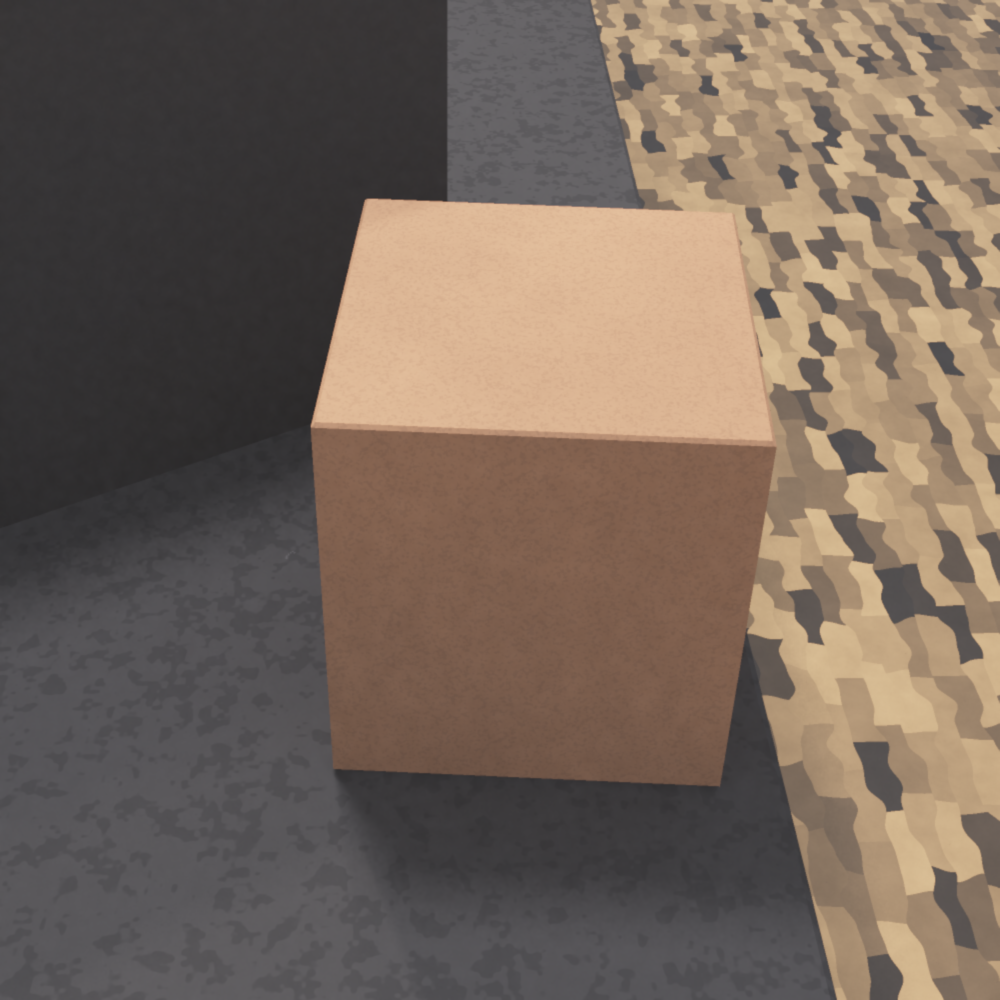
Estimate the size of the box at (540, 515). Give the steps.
Actual size ~ 13.7 cm
Edge pixels: (529, 777), (554, 206)
Size in the image = sqrt((554 - 529)**2 + (777 - 206)**2) = 572 px
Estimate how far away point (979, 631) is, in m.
1.775
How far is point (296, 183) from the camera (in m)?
0.416
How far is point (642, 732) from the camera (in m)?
0.342
